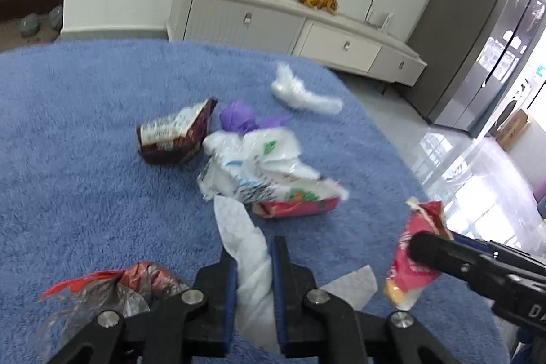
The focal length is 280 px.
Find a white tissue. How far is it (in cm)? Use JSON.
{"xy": [287, 88], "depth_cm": 32.7}
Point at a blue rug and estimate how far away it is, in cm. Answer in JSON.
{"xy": [33, 190], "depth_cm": 16.8}
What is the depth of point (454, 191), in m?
1.320
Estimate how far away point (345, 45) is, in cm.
144.9
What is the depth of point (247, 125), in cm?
25.6
